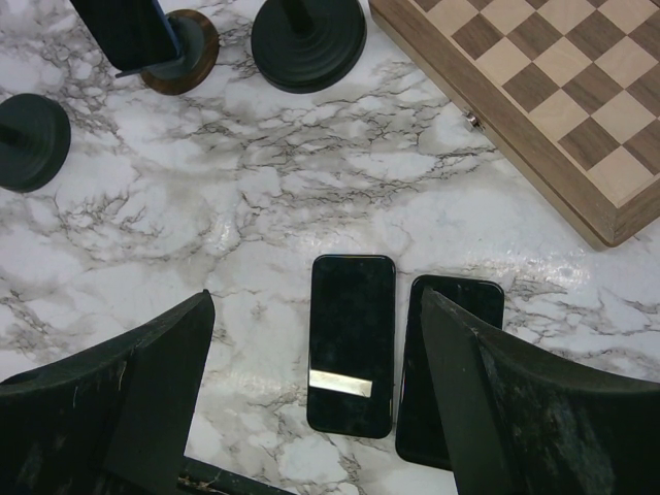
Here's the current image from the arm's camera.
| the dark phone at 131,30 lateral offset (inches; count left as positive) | 7 |
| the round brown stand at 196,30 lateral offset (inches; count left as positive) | 5 |
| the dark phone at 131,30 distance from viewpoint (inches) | 14 |
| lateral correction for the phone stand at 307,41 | left |
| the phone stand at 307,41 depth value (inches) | 15 |
